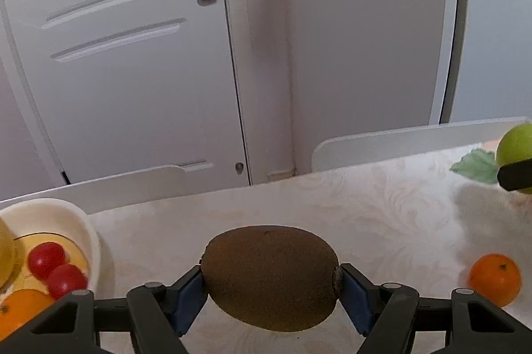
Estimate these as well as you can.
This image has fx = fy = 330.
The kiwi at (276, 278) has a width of 0.057 metres.
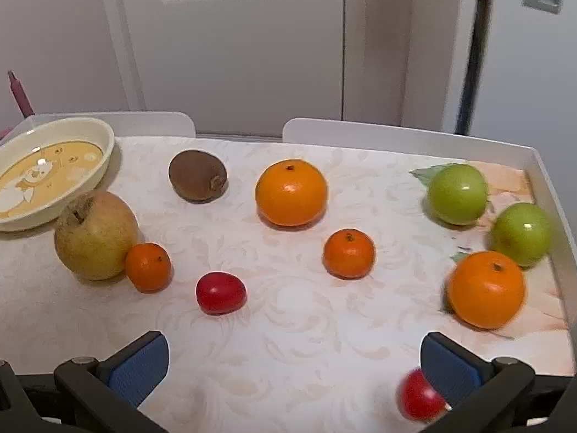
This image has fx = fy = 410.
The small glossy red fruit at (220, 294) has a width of 0.036 metres.
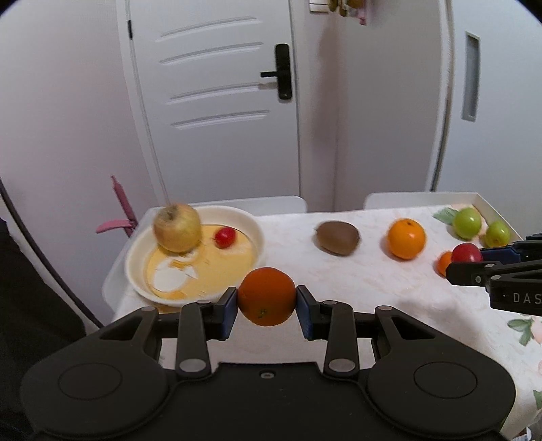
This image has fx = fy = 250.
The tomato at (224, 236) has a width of 0.032 metres.
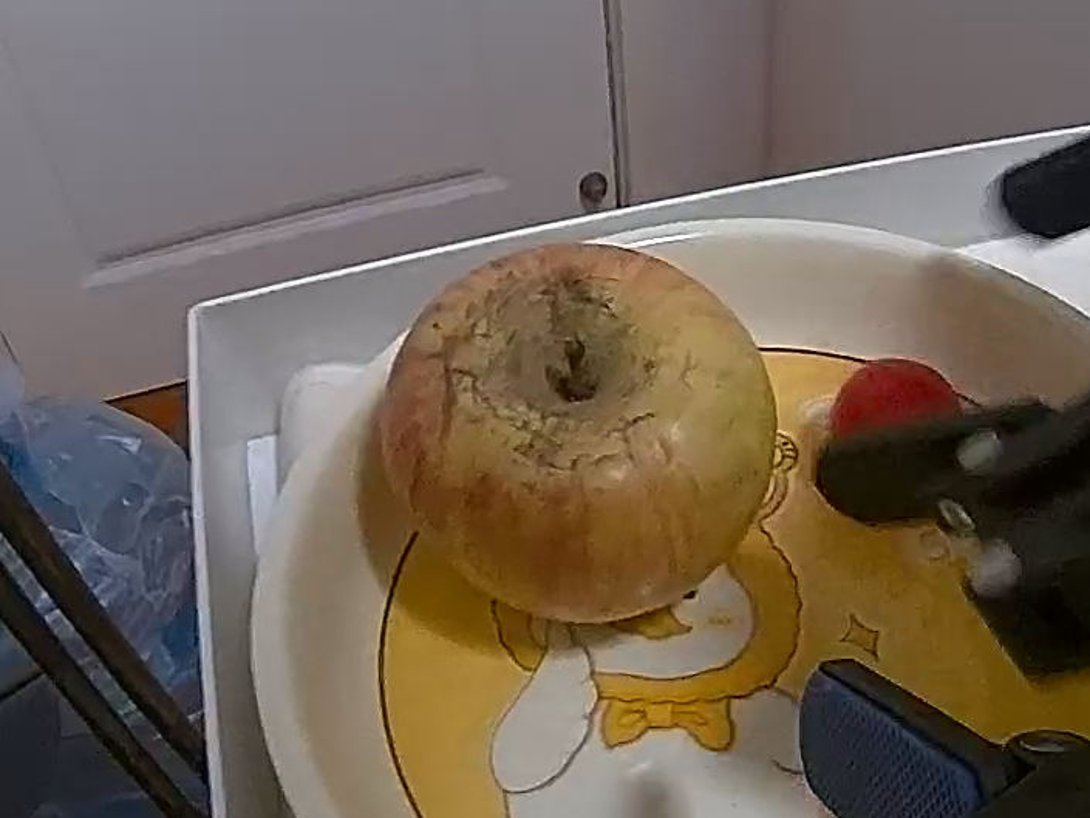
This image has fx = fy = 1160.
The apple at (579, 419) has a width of 0.067 metres.
